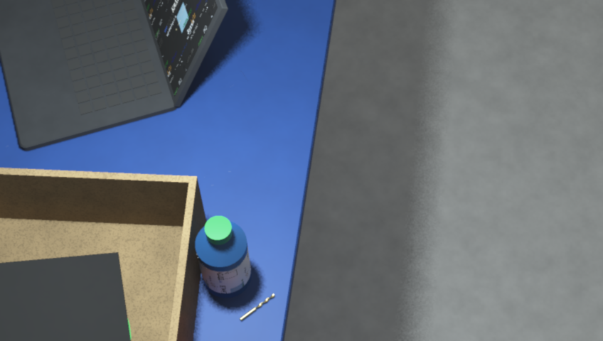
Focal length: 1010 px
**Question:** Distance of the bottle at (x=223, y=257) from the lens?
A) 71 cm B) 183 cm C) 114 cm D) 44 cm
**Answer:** C)

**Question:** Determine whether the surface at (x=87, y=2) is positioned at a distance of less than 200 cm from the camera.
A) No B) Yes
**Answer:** B)

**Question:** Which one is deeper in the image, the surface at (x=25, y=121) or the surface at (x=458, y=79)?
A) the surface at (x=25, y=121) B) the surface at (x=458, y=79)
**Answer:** B)

